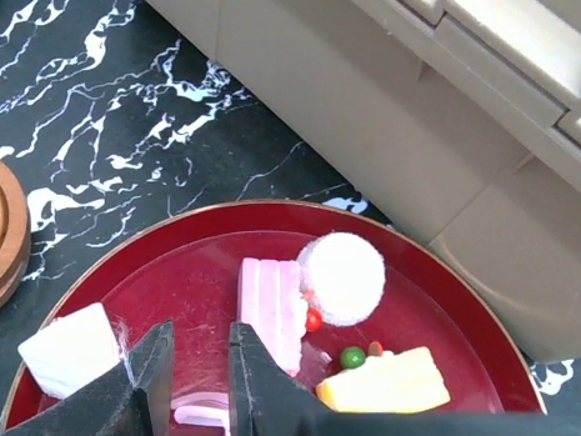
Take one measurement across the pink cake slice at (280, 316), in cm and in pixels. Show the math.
Actual size ≈ 3.8 cm
Edge pixels: (239, 316), (305, 316)
Size in the image = 305 - 239 = 66 px
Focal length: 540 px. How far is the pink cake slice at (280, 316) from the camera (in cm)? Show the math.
Depth = focal length * actual size / size in the image = 540 * 3.8 / 66 = 31.1 cm
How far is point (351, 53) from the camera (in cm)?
28.4
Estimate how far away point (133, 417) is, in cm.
8.5
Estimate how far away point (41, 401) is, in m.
0.301
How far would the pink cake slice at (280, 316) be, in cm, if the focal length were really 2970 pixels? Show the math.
Depth = focal length * actual size / size in the image = 2970 * 3.8 / 66 = 171.0 cm
